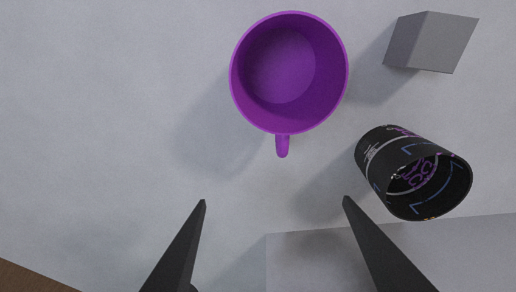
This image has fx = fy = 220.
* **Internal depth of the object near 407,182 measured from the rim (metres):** 0.08m
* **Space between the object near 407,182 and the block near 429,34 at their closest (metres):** 0.06m
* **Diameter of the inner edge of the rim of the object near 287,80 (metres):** 0.08m
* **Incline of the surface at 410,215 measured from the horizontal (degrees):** 89 degrees
